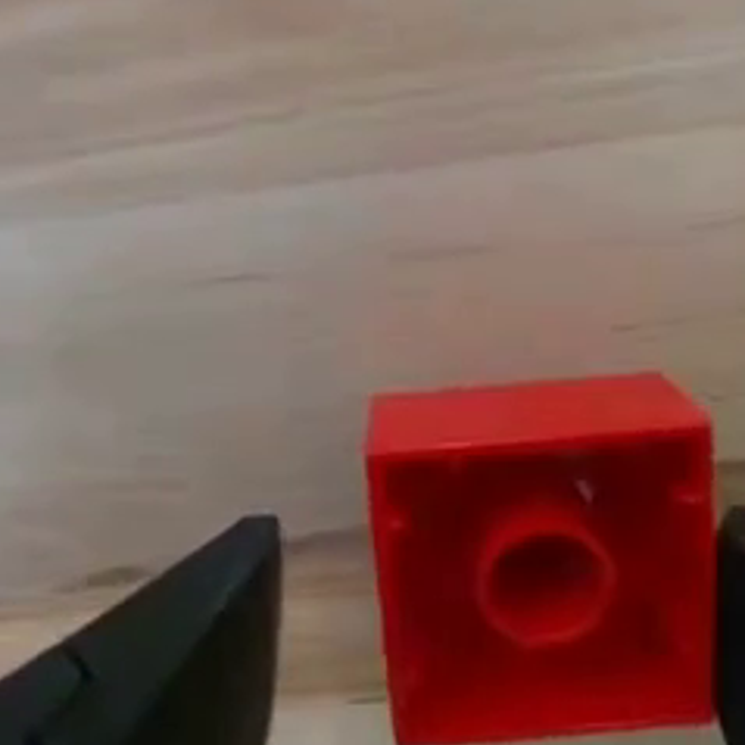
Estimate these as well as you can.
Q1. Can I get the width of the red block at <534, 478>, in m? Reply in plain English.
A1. Width-wise, the red block at <534, 478> comes in at 0.032 m.

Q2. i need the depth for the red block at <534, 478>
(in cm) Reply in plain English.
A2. In this image, the depth of the red block at <534, 478> is roughly 10.0 cm.

